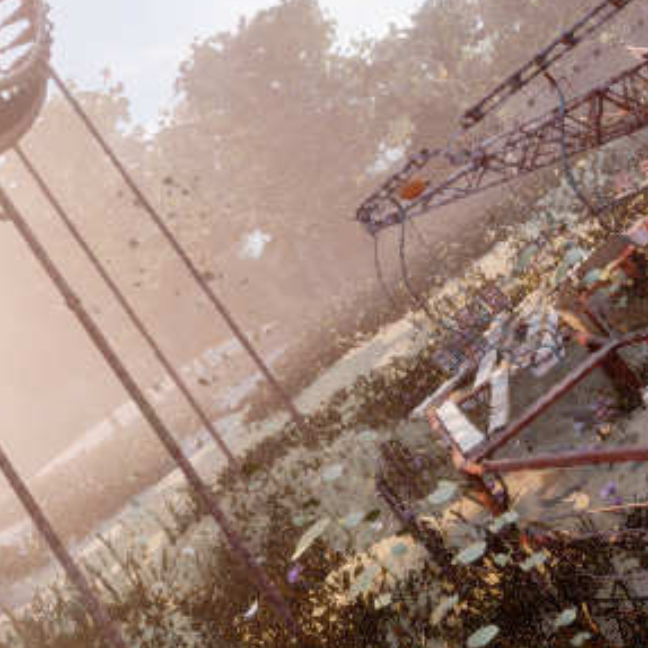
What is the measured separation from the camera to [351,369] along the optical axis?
2615 centimetres

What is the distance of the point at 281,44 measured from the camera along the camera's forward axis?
63.8 meters

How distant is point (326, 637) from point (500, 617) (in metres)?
2.87

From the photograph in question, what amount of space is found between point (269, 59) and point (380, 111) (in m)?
11.2

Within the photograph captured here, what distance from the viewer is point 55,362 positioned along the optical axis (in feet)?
197

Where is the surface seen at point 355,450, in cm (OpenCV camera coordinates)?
(53, 243, 1538)

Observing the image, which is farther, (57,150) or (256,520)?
(57,150)

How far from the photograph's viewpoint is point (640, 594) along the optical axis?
24.2ft

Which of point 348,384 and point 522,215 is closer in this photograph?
point 348,384

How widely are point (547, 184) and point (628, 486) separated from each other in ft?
94.1

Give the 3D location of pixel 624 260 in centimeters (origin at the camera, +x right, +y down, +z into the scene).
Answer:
(535, -128, 1395)

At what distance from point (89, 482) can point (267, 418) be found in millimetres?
23519

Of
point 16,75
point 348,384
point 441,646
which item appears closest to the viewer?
point 441,646

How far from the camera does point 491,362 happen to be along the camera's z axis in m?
13.0

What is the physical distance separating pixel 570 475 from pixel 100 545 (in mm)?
19299

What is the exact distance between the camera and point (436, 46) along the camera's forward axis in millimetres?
70880

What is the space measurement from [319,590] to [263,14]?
62.8m

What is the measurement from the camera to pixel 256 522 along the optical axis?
15713mm

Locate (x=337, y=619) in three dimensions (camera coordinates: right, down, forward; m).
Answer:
(0.08, 3.74, 10.15)

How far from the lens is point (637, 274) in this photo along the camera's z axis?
44.6 ft

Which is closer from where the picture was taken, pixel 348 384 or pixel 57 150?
pixel 348 384

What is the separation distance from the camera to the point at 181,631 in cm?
1238

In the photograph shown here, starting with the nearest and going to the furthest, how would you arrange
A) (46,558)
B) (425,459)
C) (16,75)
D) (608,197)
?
(425,459), (16,75), (608,197), (46,558)
